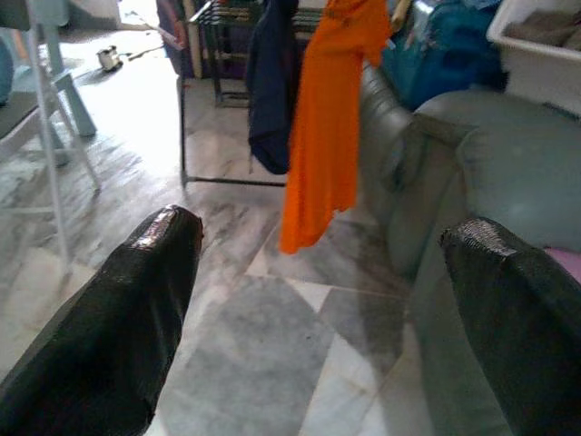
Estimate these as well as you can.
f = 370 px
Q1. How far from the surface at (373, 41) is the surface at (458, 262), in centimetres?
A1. Just about 79.9 centimetres.

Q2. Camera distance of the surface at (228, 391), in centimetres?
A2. 82.1 centimetres from the camera.

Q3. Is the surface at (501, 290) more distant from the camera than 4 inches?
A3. Nope.

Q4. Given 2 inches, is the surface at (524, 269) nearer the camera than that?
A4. Nope.

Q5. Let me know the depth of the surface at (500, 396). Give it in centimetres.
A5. The camera is 7.8 centimetres from the surface at (500, 396).

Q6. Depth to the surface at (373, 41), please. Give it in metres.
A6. Its depth is about 0.781 metres.

